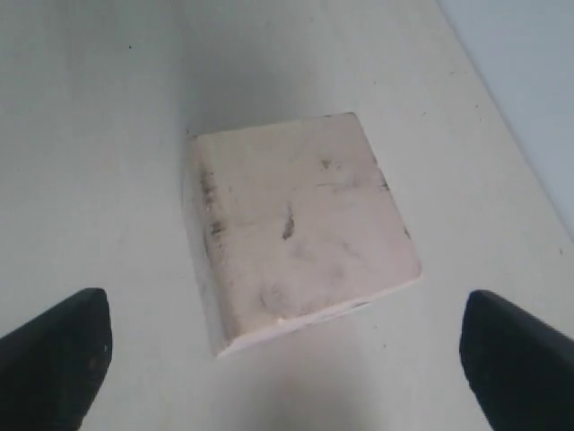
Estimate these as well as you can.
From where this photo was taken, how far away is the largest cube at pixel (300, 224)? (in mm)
Its depth is about 166 millimeters.
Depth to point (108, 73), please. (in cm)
Point (108, 73) sits about 26.7 centimeters away.
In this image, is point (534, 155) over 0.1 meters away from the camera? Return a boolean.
true
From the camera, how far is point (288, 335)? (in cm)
That's 23.0 centimeters.
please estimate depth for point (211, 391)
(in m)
Roughly 0.212 meters.
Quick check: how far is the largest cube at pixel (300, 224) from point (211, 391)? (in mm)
~104 millimeters
